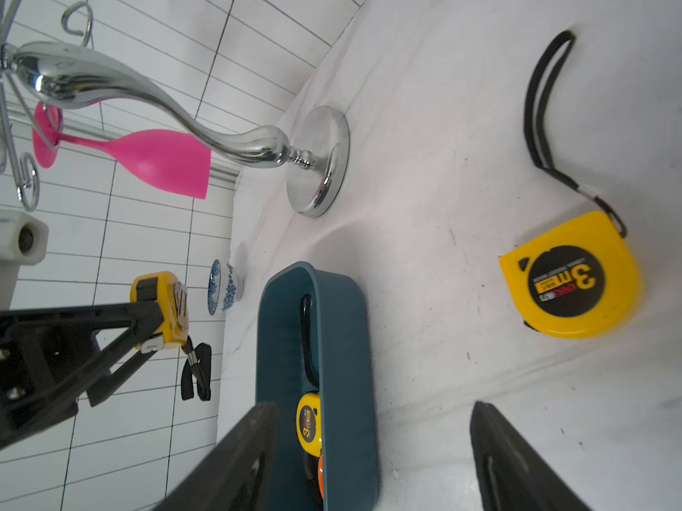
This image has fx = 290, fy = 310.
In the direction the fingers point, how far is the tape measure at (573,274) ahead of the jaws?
I'd say 65 mm.

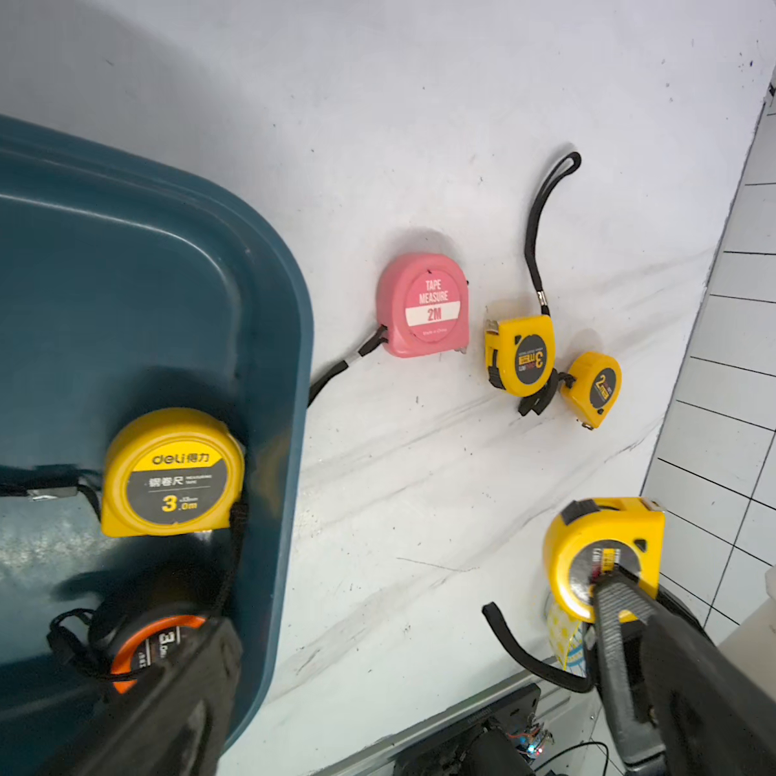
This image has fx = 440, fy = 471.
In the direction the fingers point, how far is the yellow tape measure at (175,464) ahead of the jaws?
I'd say 94 mm.

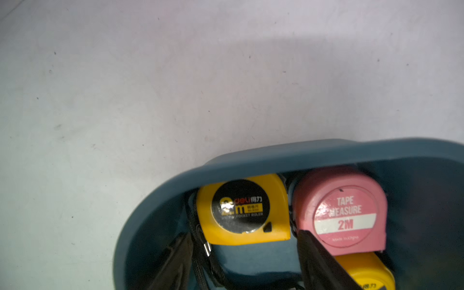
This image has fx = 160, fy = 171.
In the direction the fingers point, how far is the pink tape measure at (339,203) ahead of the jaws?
I'd say 13 mm.

